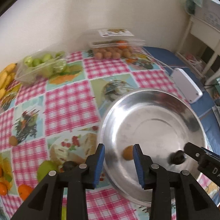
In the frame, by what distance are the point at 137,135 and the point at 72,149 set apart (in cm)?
12.6

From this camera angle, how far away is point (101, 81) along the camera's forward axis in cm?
26.0

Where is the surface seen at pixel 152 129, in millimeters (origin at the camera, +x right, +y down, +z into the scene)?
(87, 38, 199)

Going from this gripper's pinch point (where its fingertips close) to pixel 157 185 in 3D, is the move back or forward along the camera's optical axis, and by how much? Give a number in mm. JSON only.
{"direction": "back", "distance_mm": 79}

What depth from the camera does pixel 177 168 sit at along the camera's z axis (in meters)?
0.152

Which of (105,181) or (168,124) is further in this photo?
(168,124)

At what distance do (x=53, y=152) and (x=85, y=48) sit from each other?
14.81 inches

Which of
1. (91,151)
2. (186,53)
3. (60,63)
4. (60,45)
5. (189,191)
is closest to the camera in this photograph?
(189,191)

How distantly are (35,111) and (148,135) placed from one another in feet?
0.885

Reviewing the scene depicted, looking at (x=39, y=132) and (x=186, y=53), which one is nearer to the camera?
(x=39, y=132)

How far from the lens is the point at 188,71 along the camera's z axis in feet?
1.120

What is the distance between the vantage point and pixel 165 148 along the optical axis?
0.177m

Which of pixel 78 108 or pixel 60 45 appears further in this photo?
pixel 60 45

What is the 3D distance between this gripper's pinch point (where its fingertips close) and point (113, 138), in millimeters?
54

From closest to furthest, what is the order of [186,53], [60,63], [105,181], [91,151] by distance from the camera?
[105,181] < [91,151] < [60,63] < [186,53]

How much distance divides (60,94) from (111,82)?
0.427ft

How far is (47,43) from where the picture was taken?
0.284m

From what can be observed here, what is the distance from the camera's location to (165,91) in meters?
0.212

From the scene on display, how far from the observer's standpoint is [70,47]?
0.334m

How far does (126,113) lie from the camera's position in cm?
20.7

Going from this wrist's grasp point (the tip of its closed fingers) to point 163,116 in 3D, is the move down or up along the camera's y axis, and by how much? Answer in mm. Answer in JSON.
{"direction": "up", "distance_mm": 33}

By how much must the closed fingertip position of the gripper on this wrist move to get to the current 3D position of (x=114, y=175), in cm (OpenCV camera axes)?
(-0.4, 5.1, 0.6)

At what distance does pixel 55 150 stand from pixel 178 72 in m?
0.380

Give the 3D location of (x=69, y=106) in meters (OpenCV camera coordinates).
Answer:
(-0.091, -0.009, 0.220)

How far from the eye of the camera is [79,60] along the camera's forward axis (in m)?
0.321

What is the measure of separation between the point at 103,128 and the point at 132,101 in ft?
0.282

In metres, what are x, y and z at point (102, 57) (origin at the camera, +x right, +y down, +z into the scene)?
(-0.028, -0.175, 0.319)
